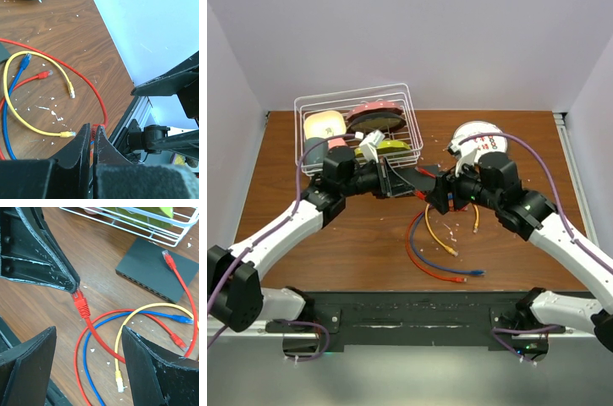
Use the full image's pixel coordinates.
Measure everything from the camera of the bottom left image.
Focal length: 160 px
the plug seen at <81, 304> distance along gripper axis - 4 centimeters
